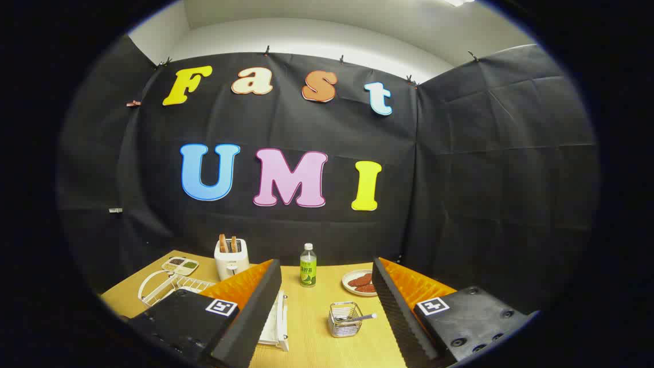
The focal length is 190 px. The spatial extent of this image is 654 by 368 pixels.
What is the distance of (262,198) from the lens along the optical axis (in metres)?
0.841

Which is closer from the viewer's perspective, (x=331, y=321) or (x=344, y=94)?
(x=331, y=321)

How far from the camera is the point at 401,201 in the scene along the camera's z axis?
3.499 ft

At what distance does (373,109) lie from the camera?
101.6 centimetres

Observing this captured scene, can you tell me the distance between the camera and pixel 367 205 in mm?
996

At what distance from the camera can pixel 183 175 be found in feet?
2.380

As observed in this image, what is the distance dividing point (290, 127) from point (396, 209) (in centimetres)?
79.3

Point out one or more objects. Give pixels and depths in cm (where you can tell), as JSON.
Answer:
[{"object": "toaster", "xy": [231, 258], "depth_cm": 51.8}, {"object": "white dish rack", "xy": [168, 286]}, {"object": "bottle", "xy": [308, 265], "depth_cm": 59.8}, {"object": "wooden table", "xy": [314, 349]}, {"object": "wire basket", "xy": [344, 320]}]

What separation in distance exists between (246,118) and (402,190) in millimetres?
984

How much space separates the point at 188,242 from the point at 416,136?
5.028 ft

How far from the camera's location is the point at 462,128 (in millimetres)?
801

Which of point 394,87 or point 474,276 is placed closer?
point 474,276

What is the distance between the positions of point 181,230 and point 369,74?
154.0cm

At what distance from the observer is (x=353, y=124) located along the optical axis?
38.50 inches

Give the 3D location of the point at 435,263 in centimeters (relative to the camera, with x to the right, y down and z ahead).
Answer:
(60.3, 51.3, 83.1)

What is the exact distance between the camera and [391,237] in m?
1.045

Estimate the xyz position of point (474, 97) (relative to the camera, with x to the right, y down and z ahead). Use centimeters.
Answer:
(83.1, -56.5, 69.4)

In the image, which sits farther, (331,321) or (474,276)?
(474,276)
